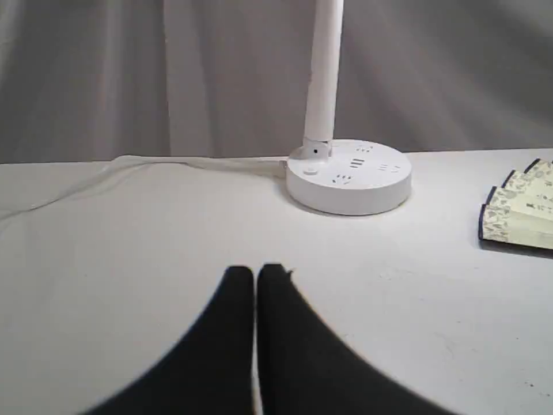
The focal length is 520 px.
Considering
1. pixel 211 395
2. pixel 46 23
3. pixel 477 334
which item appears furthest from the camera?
pixel 46 23

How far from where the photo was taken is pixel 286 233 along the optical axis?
1.765 ft

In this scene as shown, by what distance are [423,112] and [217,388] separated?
1.522 m

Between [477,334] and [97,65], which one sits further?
[97,65]

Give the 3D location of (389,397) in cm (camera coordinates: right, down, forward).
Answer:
(1.4, 2.4, 6.8)

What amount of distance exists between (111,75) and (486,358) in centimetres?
121.8

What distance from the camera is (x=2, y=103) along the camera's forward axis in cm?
140.3

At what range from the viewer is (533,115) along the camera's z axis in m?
1.532

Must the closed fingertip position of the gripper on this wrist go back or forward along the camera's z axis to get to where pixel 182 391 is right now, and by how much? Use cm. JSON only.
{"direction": "back", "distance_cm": 5.6}

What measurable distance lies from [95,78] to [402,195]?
1052mm

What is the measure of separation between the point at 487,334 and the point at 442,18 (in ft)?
3.882

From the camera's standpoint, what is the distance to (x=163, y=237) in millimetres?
531

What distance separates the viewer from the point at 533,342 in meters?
0.406

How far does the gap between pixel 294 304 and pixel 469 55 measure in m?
1.511

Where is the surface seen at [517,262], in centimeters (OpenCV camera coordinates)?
(21.9, 4.9, 49.5)

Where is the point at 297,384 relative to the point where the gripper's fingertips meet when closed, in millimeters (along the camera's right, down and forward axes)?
(8, 1, -53)

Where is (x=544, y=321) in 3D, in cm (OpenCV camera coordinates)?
(20.9, 8.8, 42.7)

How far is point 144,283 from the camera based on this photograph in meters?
0.464

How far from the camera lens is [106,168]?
0.672 meters

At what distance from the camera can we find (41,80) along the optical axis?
4.493ft

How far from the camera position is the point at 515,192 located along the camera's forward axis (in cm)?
59.7

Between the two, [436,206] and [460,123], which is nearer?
[436,206]

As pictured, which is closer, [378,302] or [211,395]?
[211,395]

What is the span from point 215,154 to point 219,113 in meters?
0.120

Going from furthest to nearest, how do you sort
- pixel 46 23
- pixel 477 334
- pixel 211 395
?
pixel 46 23 > pixel 477 334 > pixel 211 395

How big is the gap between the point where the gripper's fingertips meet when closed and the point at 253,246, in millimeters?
394

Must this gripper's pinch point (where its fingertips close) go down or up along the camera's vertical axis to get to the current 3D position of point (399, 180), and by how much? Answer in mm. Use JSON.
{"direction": "up", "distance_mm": 52}
